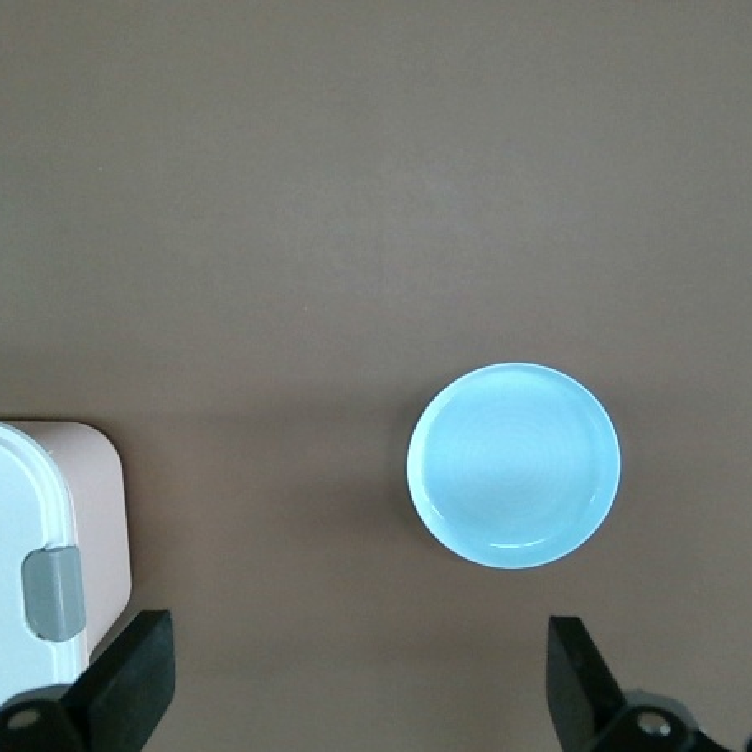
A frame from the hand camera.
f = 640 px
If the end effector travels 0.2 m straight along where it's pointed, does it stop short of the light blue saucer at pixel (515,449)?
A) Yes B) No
A) Yes
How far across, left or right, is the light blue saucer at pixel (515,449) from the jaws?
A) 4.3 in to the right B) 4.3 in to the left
A) 4.3 in to the right
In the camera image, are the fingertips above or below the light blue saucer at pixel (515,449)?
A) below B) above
A) below
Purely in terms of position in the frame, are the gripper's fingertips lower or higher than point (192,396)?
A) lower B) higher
A) lower
